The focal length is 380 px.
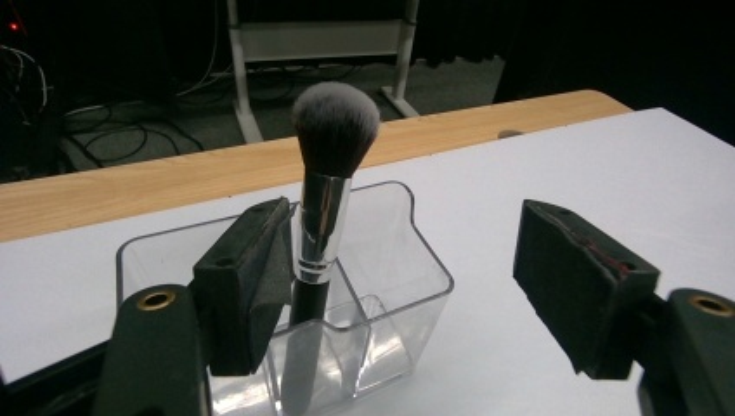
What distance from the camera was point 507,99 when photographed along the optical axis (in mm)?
1518

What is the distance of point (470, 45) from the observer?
7.874ft

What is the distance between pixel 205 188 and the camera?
0.347m

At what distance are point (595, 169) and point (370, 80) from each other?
1.760m

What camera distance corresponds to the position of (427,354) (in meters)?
0.233

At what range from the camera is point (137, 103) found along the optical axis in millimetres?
1659

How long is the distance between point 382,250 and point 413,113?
168.3cm

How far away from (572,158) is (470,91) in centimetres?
188.0

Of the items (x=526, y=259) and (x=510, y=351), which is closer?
(x=526, y=259)

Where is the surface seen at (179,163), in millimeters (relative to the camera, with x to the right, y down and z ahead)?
(-184, -43, 369)

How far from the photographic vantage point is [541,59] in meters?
1.370

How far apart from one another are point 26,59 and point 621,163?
1793 millimetres

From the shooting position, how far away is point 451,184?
14.15 inches

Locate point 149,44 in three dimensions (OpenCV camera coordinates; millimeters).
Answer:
(-721, -545, 1242)

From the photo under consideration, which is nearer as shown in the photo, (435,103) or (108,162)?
(108,162)

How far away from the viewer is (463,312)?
0.258m

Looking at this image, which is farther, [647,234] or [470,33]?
[470,33]

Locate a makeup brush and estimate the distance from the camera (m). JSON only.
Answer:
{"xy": [321, 208], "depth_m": 0.159}

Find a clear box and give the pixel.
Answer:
(394, 260)
